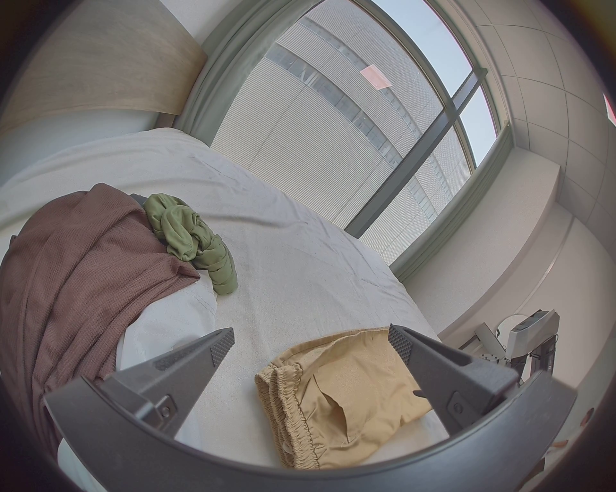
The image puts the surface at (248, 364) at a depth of 19.5 centimetres.
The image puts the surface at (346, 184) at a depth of 131.7 centimetres.
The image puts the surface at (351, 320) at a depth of 42.9 centimetres.
